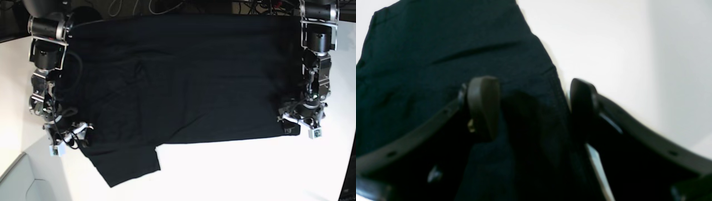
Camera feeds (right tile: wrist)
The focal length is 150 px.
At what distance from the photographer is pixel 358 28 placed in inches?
8.31
